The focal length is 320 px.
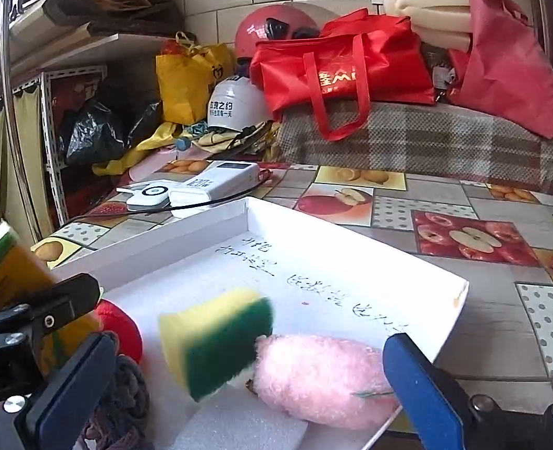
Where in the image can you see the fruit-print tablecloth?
(487, 254)

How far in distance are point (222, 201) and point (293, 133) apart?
14.70 inches

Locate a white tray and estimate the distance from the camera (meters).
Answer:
(356, 254), 0.261 meters

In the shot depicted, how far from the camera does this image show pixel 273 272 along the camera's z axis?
288 millimetres

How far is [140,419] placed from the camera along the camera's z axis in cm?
13.1

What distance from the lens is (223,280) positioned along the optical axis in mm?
278

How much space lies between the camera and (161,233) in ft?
0.955

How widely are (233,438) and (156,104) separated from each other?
0.956 meters

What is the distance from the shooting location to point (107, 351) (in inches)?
3.66

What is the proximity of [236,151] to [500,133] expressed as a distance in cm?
62.7

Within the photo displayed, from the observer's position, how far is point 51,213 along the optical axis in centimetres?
92.0

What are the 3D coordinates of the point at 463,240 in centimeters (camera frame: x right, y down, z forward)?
(22.1, 1.5, 33.3)

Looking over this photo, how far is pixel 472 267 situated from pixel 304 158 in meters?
0.514

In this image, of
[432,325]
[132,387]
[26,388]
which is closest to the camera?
[26,388]

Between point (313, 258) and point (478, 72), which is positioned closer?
point (313, 258)

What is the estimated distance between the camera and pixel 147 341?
207 mm

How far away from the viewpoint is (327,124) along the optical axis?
2.176 feet

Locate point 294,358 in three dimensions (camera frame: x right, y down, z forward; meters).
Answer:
(0.009, 0.058, 0.131)

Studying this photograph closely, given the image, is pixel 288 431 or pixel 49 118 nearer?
pixel 288 431
